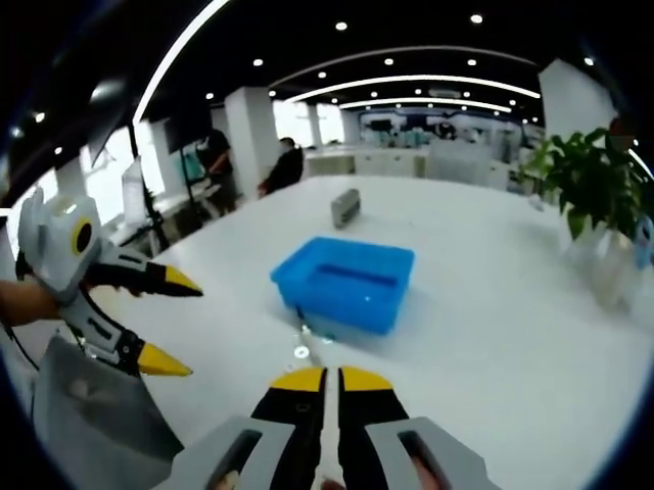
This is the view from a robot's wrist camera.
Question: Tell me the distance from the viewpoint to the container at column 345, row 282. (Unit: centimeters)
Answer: About 33.1 centimeters from the camera.

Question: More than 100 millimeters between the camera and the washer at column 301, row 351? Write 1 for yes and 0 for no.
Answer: 1

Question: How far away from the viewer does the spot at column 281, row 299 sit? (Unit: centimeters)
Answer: Close to 31.9 centimeters.

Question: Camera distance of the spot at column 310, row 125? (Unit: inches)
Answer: Estimated at 199.0 inches.

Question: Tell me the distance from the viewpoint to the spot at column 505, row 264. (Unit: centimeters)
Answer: I'd estimate 30.7 centimeters.

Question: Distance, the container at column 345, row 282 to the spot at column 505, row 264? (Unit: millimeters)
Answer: Best guess: 305 millimeters.

